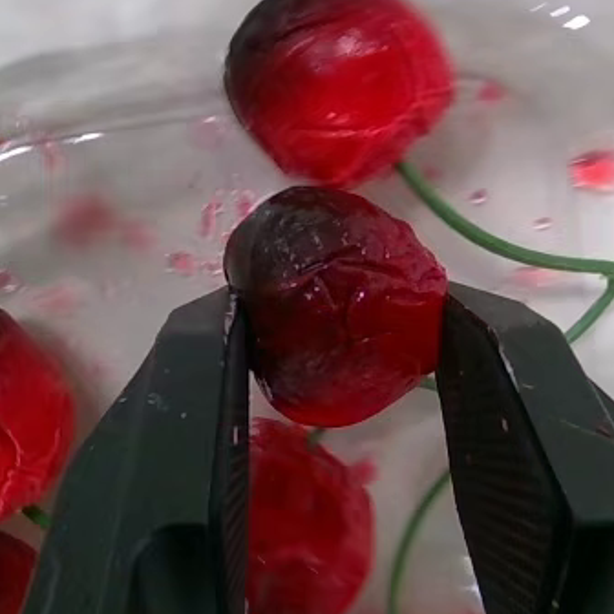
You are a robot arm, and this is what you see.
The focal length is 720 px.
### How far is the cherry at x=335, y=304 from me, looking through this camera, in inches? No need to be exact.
3 in.

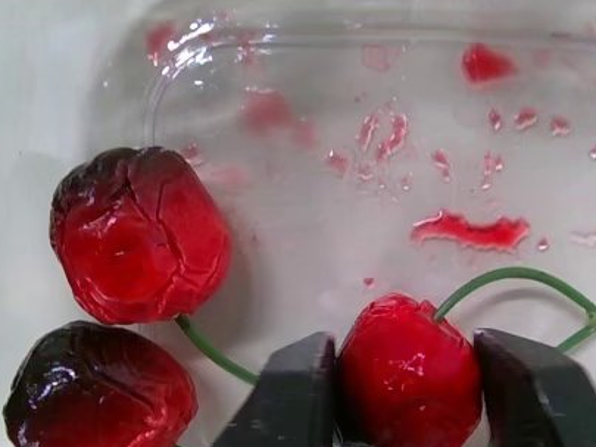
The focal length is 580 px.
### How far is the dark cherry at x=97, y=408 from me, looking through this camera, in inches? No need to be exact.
4 in.

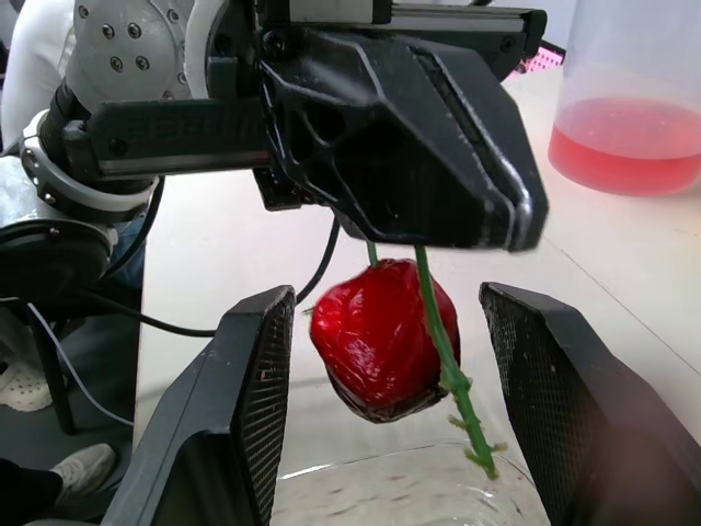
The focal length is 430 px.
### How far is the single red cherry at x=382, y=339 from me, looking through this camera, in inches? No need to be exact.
3 in.

